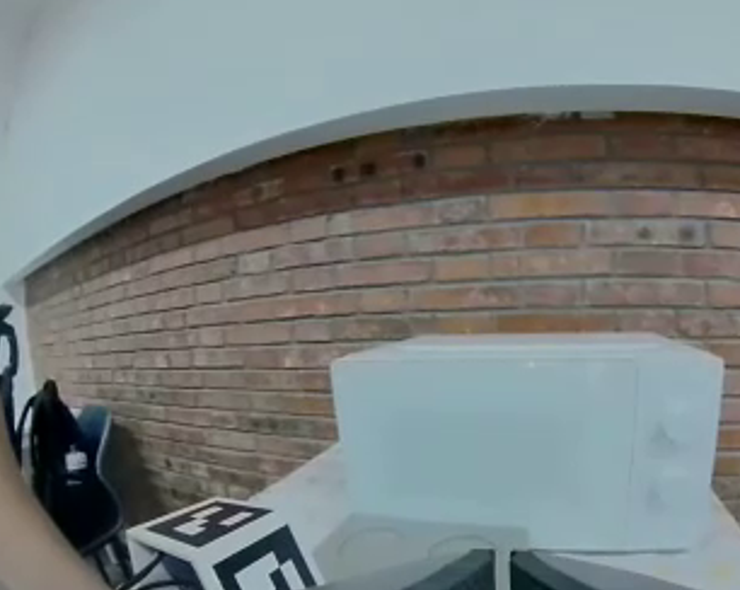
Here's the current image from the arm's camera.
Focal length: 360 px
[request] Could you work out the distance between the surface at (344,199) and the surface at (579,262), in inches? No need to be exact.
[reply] 21 inches
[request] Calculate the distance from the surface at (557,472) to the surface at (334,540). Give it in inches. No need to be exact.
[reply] 11 inches
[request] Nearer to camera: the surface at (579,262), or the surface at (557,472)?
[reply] the surface at (557,472)
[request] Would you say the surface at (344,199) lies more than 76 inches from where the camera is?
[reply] no
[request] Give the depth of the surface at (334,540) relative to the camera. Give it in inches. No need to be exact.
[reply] 16 inches
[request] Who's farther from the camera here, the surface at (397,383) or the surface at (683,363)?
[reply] the surface at (397,383)
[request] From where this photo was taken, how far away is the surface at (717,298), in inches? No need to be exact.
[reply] 19 inches
